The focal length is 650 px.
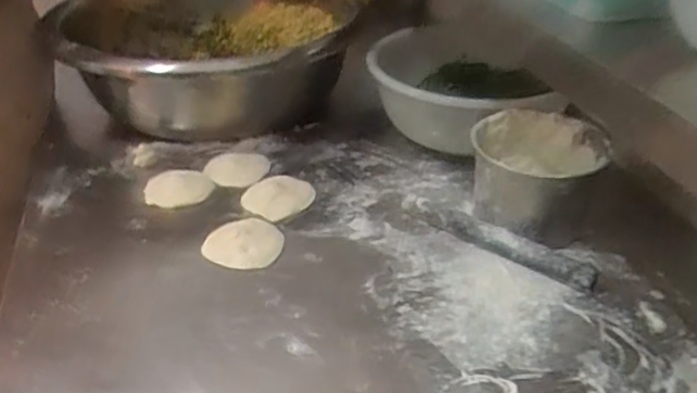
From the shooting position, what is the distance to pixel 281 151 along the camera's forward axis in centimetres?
96.2

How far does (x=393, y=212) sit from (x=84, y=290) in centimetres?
36.9

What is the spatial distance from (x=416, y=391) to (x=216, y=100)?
1.773ft

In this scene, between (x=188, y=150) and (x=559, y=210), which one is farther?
(x=188, y=150)

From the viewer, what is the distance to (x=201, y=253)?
0.742 meters

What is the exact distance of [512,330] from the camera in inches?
25.23

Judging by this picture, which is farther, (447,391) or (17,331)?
(17,331)

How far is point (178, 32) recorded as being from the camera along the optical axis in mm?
1213

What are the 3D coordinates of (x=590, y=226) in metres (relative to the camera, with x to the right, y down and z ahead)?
(0.282, 0.035, 0.759)

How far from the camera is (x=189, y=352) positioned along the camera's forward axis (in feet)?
2.056

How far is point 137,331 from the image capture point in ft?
2.179

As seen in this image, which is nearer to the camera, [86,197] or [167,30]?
[86,197]

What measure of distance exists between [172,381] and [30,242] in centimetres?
29.3

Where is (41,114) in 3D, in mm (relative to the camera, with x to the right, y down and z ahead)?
(-447, -119, 945)

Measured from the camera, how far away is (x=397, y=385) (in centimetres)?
58.5

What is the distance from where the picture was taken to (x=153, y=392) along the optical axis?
23.14 inches

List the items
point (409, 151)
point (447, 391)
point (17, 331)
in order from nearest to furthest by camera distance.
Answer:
1. point (447, 391)
2. point (17, 331)
3. point (409, 151)

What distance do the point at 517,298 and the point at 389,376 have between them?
0.561 ft

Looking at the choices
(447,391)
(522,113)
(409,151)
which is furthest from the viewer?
(409,151)

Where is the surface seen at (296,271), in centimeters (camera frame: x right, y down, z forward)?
(-5.7, 8.4, 72.0)

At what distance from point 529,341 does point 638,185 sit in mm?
227

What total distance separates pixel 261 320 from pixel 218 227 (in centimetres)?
16.7

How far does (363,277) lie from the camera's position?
27.70 inches
